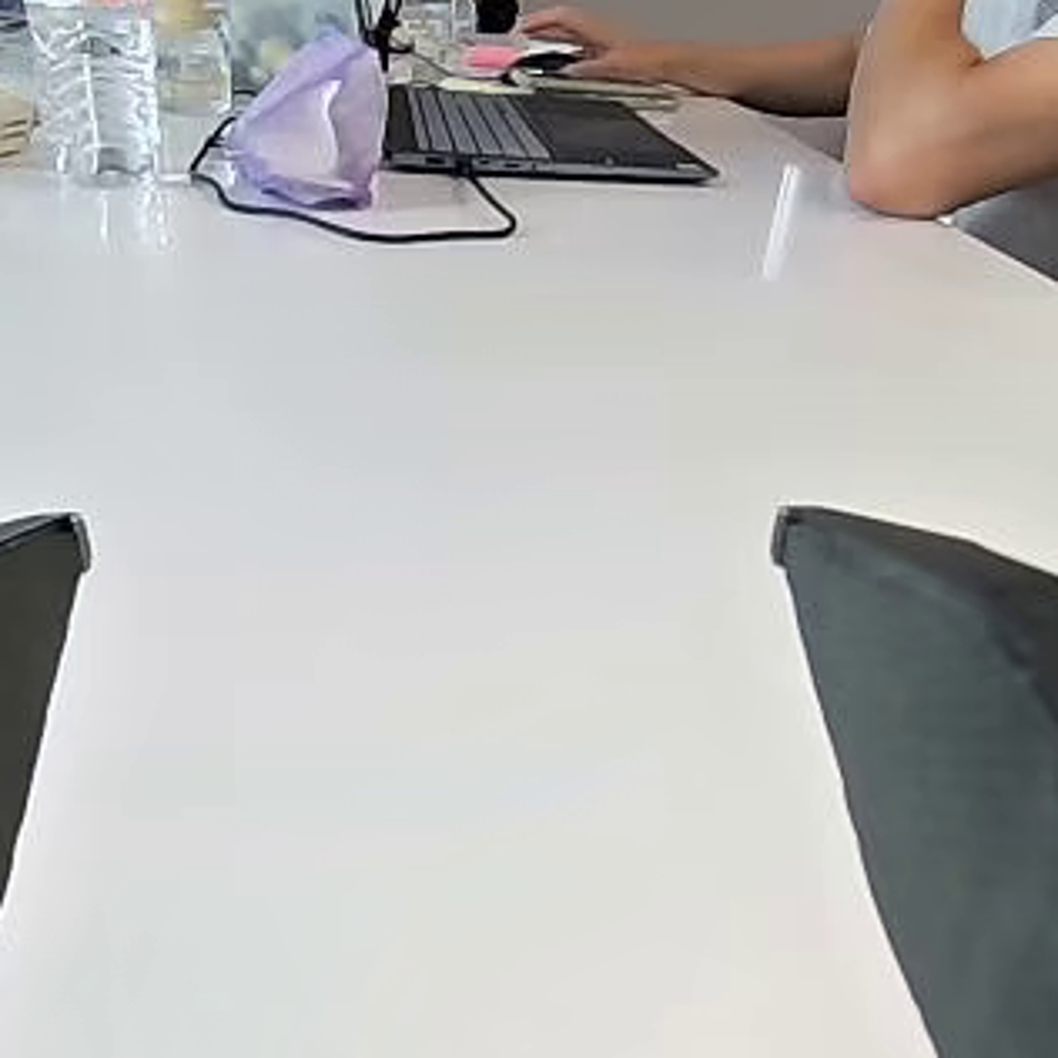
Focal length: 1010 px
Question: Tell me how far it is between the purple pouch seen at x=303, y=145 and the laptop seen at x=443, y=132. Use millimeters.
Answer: 221 millimeters

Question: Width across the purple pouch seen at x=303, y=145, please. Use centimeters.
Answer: 8 centimeters

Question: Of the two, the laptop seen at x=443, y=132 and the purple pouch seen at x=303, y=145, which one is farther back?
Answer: the laptop

